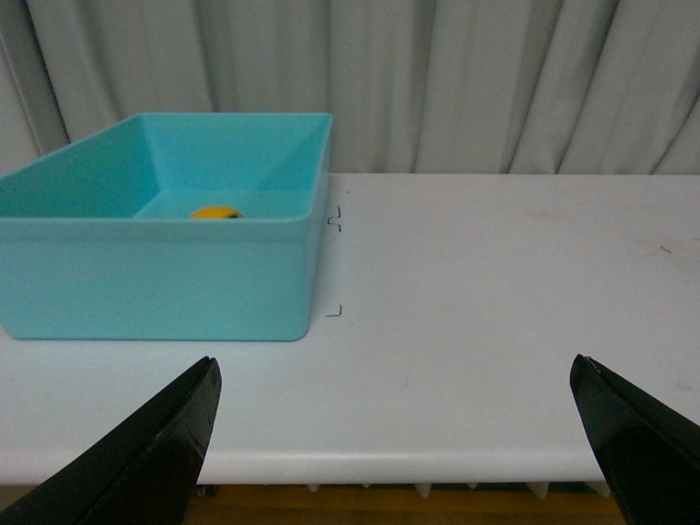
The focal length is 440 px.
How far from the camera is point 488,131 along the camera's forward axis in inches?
23.45

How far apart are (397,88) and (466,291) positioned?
0.297m

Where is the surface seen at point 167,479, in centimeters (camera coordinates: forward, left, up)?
(7.7, 3.3, -3.8)

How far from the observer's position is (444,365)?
12.89 inches

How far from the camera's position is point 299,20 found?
20.54 inches

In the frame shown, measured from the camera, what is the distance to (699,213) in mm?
581

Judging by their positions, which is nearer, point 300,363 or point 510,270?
point 300,363

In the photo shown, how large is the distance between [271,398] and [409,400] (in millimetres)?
95

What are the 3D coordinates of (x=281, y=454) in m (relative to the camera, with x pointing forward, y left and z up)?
(0.265, 0.041, -0.113)

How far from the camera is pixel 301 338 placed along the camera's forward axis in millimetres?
348

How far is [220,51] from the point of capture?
54.6 centimetres

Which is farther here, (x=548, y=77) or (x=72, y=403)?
(x=548, y=77)

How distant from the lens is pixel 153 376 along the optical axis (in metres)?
0.317

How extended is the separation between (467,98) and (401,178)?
0.148 metres

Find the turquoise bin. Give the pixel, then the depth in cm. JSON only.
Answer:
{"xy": [164, 268], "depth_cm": 30.2}

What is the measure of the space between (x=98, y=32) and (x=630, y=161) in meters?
0.726

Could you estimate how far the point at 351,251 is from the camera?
47.9 centimetres

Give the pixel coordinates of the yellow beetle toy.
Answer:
(216, 214)

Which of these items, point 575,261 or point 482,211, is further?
point 482,211
